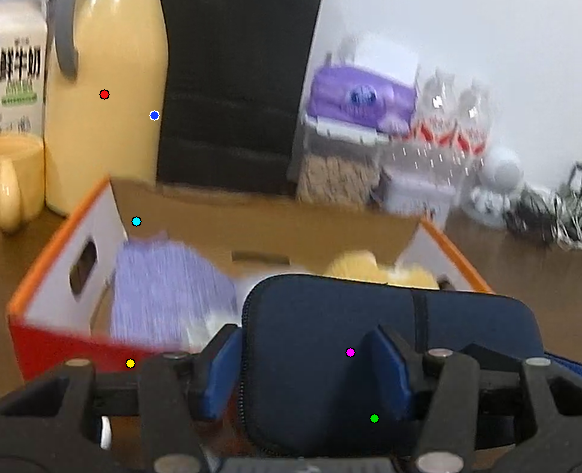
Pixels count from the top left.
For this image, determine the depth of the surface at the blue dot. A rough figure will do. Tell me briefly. 47 centimeters, roughly.
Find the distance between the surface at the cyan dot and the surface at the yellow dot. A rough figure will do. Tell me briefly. Estimated: 23 centimeters.
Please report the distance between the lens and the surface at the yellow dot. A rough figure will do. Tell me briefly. Roughly 22 centimeters from the viewpoint.
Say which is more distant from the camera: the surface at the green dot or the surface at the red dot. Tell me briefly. The surface at the red dot, by depth.
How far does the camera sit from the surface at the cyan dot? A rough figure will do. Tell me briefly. Roughly 42 centimeters.
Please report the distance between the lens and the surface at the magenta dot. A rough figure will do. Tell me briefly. The surface at the magenta dot sits about 16 centimeters away.
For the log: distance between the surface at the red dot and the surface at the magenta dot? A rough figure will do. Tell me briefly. Approximately 38 centimeters.
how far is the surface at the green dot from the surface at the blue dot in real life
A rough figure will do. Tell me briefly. Looks like 42 centimeters.
